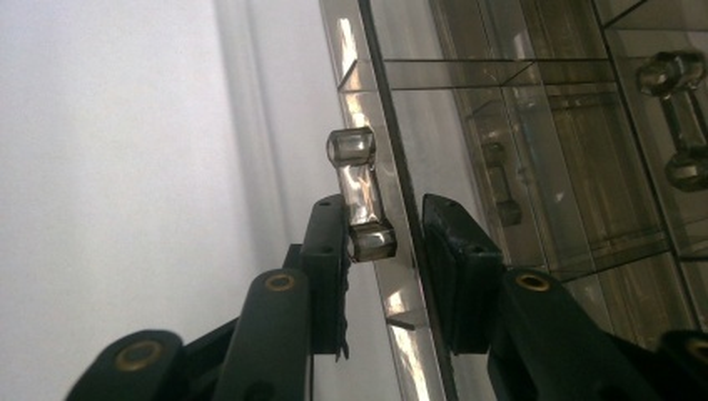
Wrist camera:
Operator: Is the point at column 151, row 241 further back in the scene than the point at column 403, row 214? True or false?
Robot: true
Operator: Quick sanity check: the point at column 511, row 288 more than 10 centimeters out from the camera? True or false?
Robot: false
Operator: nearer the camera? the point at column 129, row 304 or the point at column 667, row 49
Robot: the point at column 667, row 49
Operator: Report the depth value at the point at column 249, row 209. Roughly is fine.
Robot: about 13 centimeters
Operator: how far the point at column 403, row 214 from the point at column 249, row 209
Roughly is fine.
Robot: about 7 centimeters
